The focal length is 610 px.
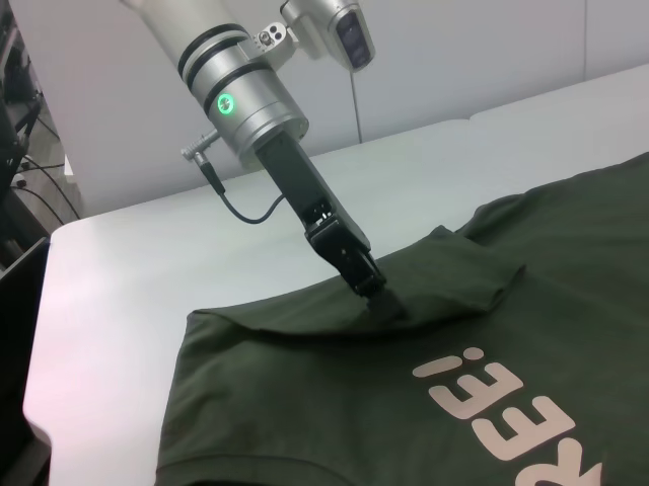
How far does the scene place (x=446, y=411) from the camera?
0.39 m

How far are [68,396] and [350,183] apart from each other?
0.42 meters

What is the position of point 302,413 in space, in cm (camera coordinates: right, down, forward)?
(-1.8, 11.3, 41.1)

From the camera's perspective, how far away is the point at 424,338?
461 mm

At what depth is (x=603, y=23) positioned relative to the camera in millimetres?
963

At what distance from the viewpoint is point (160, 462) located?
1.271 feet

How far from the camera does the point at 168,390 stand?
1.540 feet

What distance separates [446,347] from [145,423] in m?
0.22

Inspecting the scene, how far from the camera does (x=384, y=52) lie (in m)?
0.87

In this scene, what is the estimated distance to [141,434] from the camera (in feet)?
1.42

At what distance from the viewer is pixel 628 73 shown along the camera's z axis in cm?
98.0

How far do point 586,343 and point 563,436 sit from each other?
90mm

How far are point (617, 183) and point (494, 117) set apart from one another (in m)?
0.30

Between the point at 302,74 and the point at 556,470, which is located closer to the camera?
the point at 556,470

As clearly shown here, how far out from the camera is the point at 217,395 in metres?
0.44

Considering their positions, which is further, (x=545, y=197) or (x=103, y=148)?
(x=103, y=148)

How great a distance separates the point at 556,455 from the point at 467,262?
0.727 ft

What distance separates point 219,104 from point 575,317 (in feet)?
0.99

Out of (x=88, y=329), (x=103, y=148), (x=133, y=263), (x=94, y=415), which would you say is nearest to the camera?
(x=94, y=415)

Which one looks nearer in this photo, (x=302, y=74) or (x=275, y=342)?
(x=275, y=342)

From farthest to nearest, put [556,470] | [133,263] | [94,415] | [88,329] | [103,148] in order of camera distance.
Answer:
[103,148]
[133,263]
[88,329]
[94,415]
[556,470]

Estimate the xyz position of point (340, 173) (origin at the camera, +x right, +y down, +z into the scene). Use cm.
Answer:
(1.3, -9.4, 81.0)

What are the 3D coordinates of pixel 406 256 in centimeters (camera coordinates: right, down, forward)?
(7.0, 1.1, 56.8)
